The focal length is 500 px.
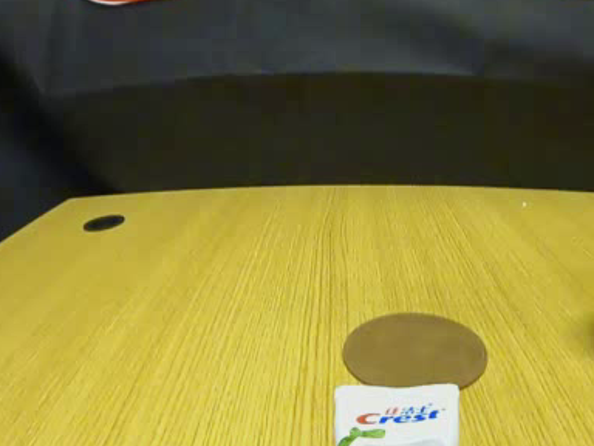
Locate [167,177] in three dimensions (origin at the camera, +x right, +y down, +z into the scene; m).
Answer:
(-0.189, -0.080, 0.706)

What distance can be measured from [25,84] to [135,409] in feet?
2.064

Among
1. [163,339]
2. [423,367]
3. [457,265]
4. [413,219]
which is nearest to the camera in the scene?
[423,367]

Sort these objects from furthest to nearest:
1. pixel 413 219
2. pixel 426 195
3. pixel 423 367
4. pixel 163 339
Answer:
pixel 426 195
pixel 413 219
pixel 163 339
pixel 423 367

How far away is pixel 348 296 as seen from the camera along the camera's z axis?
0.379 m

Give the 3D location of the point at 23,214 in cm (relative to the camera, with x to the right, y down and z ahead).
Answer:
(-44.8, -3.9, 72.5)

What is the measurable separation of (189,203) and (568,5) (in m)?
0.607

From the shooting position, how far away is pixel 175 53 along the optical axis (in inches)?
25.15

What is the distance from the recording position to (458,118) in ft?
2.090

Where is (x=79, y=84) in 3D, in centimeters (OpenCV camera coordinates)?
(-32.3, -24.0, 65.5)

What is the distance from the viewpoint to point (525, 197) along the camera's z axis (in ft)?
2.026

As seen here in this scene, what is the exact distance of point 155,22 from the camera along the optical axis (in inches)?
24.68

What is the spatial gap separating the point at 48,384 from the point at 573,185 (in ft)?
2.284

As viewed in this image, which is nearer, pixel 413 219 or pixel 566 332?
pixel 566 332

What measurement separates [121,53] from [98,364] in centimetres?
51.9

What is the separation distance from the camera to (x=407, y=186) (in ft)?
2.218

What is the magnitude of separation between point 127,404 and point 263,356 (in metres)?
0.094

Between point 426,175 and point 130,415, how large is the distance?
534mm

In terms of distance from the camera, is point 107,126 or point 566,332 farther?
point 107,126

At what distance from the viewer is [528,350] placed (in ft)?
0.940

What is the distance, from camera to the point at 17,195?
28.12 inches

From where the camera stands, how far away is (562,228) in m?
0.499

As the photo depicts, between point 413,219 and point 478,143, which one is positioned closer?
point 413,219
